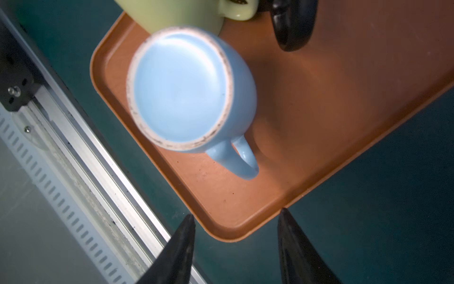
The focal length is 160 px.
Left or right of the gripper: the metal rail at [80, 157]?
left
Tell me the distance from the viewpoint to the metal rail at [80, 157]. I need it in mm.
222
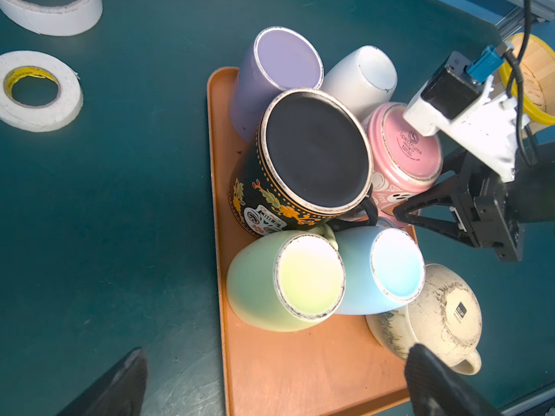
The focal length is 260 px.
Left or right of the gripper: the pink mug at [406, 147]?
right
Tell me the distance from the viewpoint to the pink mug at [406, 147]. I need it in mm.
236
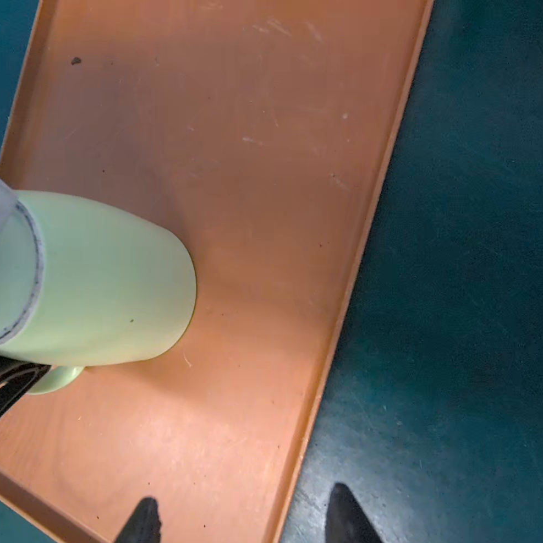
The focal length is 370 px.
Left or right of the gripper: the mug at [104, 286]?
left
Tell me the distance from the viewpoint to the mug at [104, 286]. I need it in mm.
165
